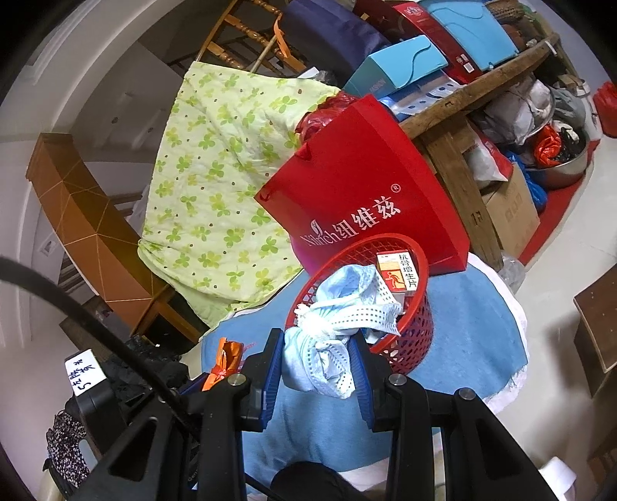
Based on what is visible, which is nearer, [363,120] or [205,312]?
[363,120]

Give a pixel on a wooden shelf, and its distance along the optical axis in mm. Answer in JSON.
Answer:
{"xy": [474, 100], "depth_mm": 384}

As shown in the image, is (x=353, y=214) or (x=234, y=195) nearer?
(x=353, y=214)

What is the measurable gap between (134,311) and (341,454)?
144.3cm

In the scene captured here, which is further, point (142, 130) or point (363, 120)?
point (142, 130)

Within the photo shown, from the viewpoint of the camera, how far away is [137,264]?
3.875ft

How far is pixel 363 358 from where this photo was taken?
9.4 centimetres

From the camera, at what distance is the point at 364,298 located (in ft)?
0.395

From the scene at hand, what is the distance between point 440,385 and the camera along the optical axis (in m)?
0.269

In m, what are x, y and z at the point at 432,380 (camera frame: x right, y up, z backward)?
(0.171, -0.156, -0.280)

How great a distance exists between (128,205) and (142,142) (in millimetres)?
1289

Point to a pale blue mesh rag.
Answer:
(339, 324)

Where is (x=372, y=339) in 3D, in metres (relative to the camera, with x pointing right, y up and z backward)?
(0.036, -0.041, -0.135)

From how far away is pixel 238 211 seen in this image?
1.201 meters

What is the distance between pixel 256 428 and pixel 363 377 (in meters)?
0.044

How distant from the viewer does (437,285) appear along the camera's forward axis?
1.250ft

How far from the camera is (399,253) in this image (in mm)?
319

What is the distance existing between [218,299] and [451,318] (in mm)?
1269

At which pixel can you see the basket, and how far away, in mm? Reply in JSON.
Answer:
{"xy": [417, 335], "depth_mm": 268}

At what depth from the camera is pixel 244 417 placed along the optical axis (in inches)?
2.54
